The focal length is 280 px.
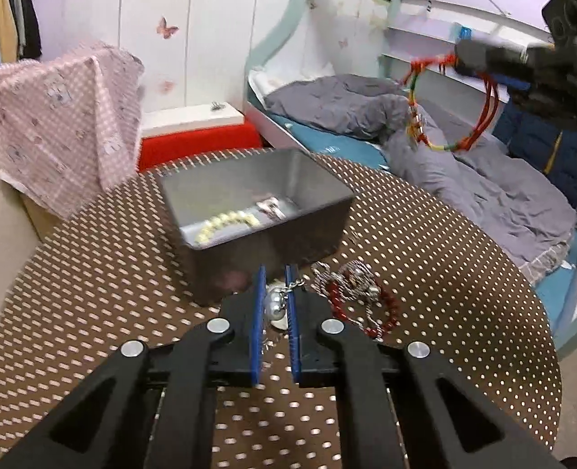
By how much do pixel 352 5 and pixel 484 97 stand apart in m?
1.092

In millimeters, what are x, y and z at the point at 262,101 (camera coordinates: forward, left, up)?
(1390, 136, 721)

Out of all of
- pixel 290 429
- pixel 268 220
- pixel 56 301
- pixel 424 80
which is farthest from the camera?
pixel 424 80

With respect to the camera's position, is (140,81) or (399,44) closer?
(140,81)

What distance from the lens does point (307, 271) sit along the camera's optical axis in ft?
0.806

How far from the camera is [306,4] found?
131.8 cm

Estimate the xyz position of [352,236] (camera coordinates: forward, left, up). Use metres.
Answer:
(0.285, -0.067, -0.003)

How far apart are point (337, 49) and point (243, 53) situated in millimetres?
692

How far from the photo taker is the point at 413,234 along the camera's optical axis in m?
0.301

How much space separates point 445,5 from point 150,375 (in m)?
2.233

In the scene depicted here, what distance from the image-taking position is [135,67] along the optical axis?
102.1cm

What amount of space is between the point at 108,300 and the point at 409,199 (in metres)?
0.370

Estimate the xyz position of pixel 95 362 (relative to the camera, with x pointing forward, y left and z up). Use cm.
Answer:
(14.8, 13.4, -9.6)

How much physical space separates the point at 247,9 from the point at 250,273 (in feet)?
5.475

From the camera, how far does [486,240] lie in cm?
30.3

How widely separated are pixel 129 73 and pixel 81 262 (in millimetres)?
1205

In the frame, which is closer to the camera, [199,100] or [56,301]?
[56,301]

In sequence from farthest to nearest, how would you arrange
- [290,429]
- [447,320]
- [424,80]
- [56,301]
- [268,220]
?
1. [424,80]
2. [268,220]
3. [447,320]
4. [56,301]
5. [290,429]

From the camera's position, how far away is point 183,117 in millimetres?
1309

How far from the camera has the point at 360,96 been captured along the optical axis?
4.328ft

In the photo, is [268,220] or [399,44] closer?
[268,220]

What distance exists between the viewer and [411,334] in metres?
0.203

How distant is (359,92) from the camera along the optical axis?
55.25 inches
